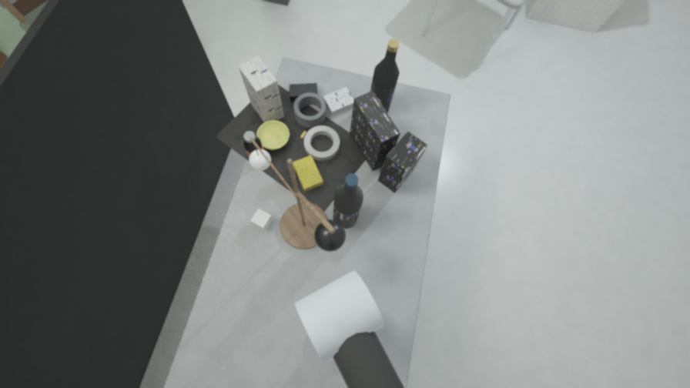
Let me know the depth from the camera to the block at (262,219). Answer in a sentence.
The block at (262,219) is at a depth of 102.6 centimeters.
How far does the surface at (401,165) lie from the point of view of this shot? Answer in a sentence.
Measured from the camera, the surface at (401,165) is 95.9 centimeters away.
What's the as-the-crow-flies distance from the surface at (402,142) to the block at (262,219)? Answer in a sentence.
The vector from the surface at (402,142) to the block at (262,219) has a length of 45.4 centimeters.
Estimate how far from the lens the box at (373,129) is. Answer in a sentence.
The photo places the box at (373,129) at a depth of 96.9 centimeters.
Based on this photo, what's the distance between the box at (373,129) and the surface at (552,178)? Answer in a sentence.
The real-world distance between the box at (373,129) and the surface at (552,178) is approximately 138.4 centimeters.
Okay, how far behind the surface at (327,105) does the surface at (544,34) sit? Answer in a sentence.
Relative to the camera, the surface at (544,34) is deeper than the surface at (327,105) by 104.1 centimeters.
